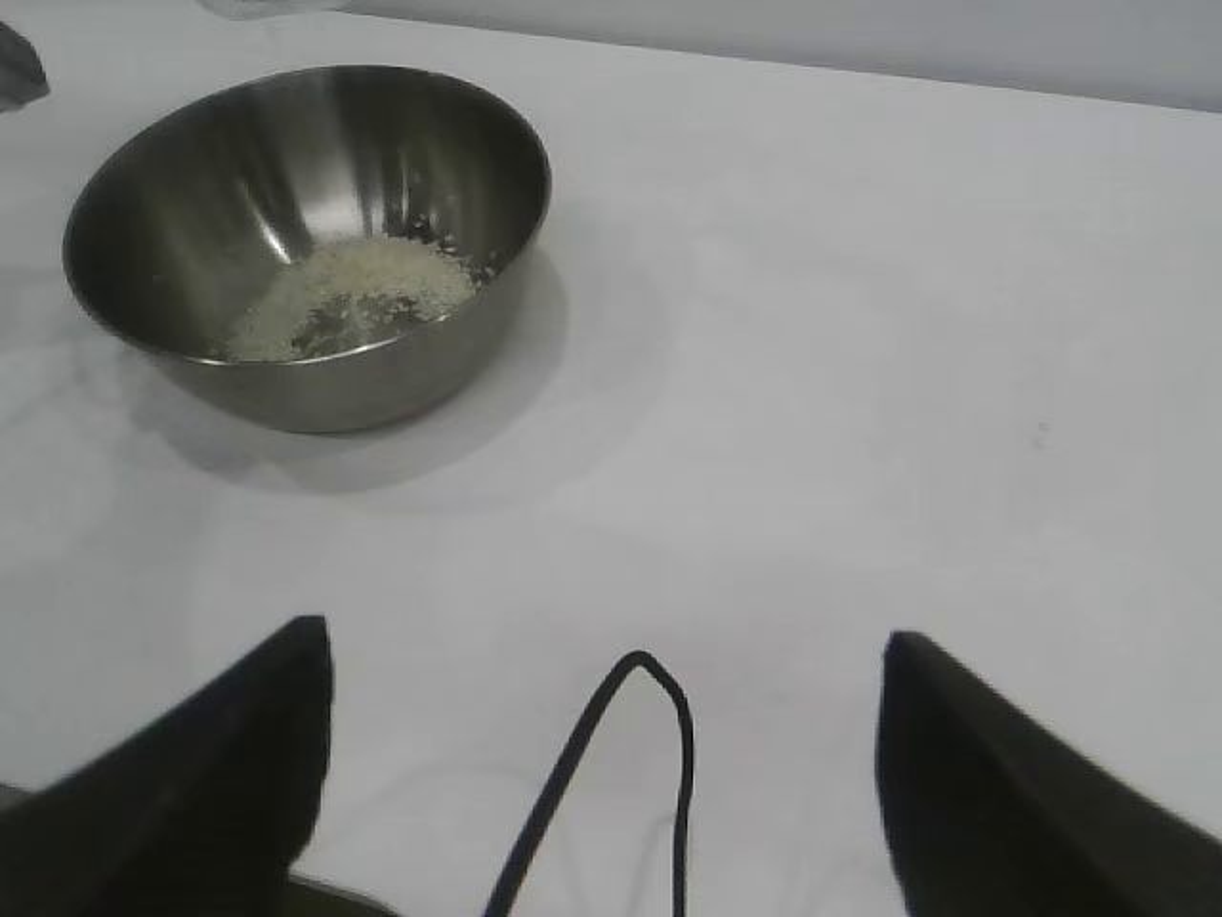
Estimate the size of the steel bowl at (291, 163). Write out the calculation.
True span ≈ 20.1 cm
Opposite edges: (91, 180), (521, 294)
Span in pixels = √((521 - 91)² + (294 - 180)²) = 445 px
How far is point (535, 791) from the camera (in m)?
0.35
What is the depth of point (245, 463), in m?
0.45
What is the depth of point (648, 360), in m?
0.50
